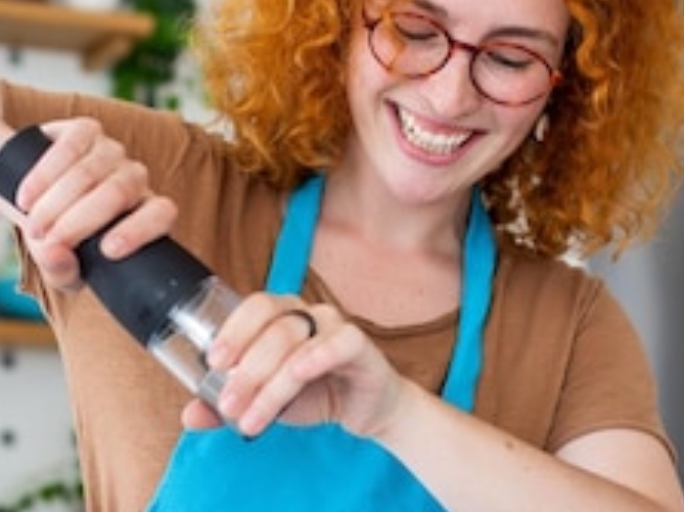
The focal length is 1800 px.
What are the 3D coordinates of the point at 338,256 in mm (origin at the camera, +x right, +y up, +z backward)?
(-3, 0, -1665)

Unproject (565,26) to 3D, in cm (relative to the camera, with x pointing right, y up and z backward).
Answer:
(20, 20, -162)

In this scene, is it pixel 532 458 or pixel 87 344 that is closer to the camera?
pixel 532 458

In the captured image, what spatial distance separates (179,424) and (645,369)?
429 millimetres

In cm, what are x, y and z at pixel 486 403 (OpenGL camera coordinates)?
(13, -13, -161)

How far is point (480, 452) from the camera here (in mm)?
1277

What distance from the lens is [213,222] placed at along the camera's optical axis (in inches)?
64.7

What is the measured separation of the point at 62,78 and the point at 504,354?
1793 millimetres

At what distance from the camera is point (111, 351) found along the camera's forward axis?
5.07 ft

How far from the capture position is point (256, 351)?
1.14 metres

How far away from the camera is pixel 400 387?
4.12ft

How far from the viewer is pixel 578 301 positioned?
1692 mm

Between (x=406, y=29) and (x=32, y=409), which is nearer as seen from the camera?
(x=406, y=29)

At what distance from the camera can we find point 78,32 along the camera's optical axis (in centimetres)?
308

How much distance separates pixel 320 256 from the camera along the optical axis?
5.45ft

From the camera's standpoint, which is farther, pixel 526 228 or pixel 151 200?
pixel 526 228

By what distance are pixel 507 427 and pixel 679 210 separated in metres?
1.78

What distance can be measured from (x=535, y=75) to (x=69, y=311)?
0.45 meters

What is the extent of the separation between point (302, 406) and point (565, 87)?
23.3 inches

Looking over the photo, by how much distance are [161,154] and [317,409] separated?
446 millimetres

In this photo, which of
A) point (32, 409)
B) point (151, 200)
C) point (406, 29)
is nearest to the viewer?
point (151, 200)

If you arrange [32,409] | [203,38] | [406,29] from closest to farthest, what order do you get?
[406,29] → [203,38] → [32,409]

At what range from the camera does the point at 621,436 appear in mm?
1545
